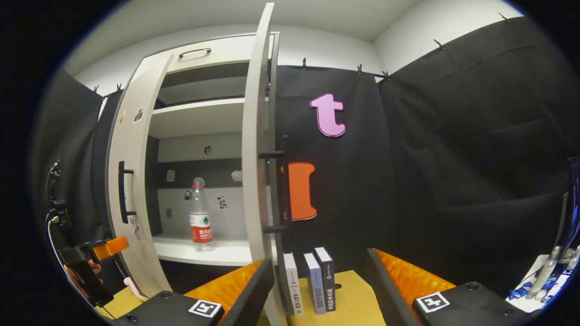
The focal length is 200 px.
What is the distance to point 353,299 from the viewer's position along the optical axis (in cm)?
62.1

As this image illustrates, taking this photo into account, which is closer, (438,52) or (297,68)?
(438,52)

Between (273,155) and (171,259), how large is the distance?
20.32 inches

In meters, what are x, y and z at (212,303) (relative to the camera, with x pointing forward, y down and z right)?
(0.067, 0.078, -0.042)

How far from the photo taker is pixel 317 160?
95.7 cm

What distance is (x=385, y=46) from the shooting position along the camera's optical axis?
153.8cm

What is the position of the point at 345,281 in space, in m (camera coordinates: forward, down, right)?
(0.807, 0.709, 0.277)

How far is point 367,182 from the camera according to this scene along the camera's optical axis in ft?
3.12

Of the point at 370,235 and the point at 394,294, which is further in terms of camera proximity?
the point at 370,235

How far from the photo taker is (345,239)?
0.90m

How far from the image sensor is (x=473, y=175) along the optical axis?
0.55m

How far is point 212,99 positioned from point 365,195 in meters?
0.91

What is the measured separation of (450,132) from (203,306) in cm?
101.5

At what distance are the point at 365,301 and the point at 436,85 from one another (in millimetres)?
1240

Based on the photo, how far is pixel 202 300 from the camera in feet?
0.22

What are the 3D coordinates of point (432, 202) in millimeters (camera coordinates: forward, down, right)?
(735, 211, 692)

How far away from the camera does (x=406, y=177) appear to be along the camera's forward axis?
0.90 metres

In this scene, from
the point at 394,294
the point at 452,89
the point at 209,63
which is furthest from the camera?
the point at 452,89

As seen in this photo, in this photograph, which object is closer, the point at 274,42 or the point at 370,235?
the point at 274,42

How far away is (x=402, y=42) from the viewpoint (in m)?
1.29

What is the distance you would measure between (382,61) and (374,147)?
4.511ft

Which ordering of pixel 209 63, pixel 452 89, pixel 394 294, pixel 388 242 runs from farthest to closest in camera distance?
pixel 388 242
pixel 452 89
pixel 209 63
pixel 394 294

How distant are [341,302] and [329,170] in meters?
0.73
